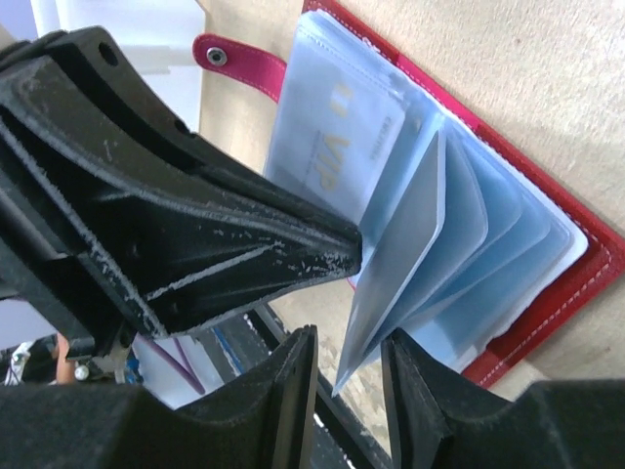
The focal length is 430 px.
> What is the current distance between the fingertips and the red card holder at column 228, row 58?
0.159 meters from the fingertips.
